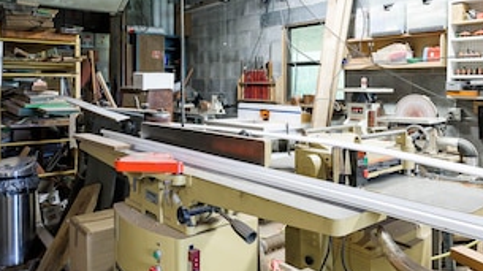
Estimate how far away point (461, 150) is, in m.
2.684
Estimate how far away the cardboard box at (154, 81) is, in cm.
342.8
